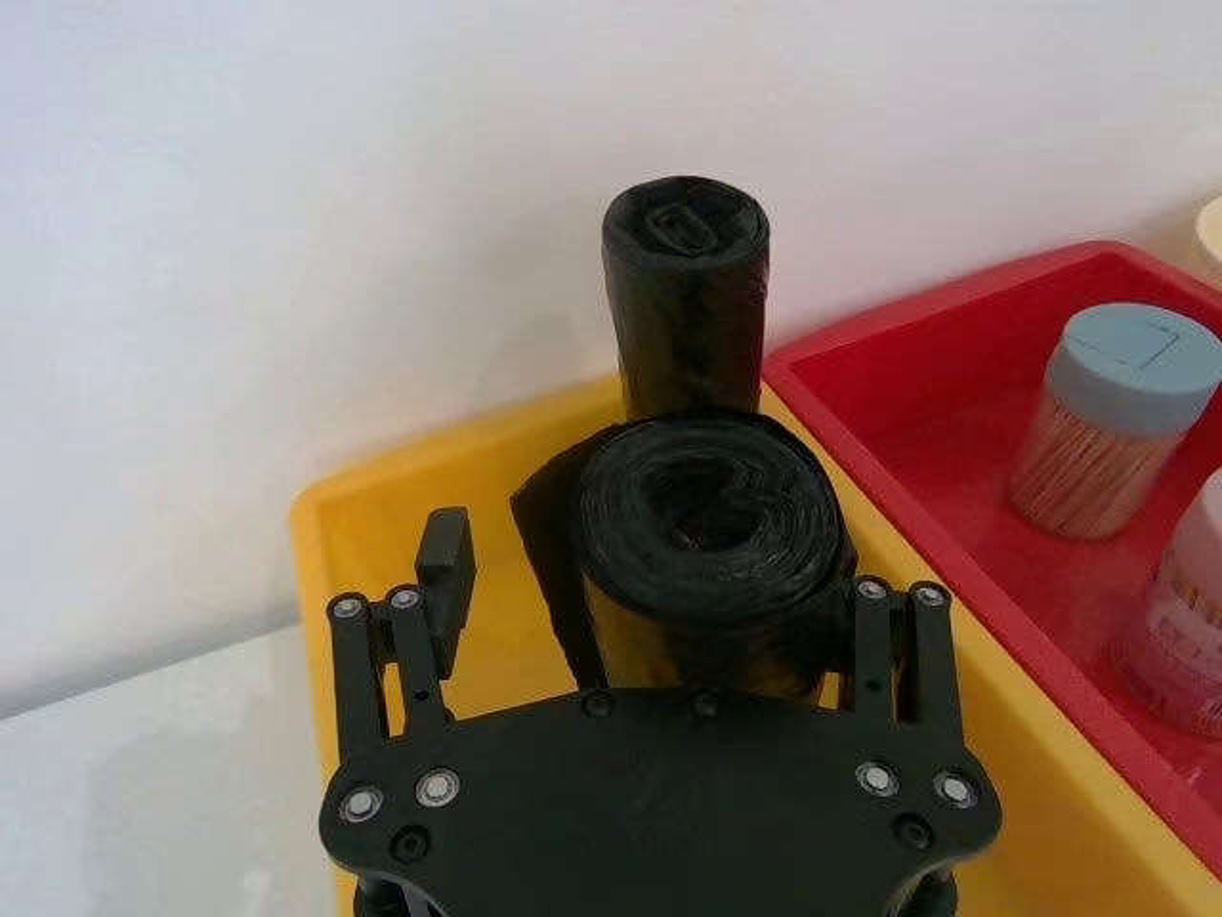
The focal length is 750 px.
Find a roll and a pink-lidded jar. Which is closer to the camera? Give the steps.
Roll: at (684, 239), depth ≈ 19.8 cm
Pink-lidded jar: at (1169, 650), depth ≈ 23.8 cm
Depths: 19.8 < 23.8
Closer: roll
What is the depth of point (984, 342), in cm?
34.3
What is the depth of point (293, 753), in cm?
28.2
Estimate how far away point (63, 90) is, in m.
0.192
